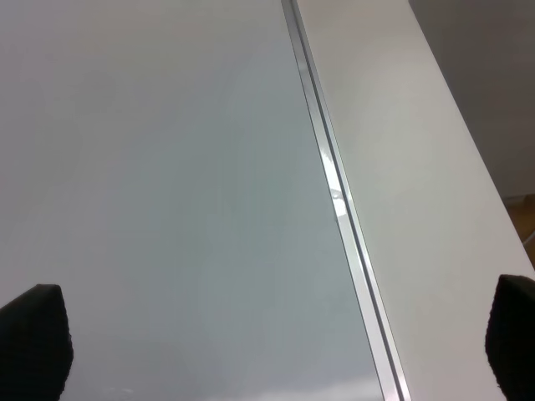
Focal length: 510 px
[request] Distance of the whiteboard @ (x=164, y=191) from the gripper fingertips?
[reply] 34.9 cm.
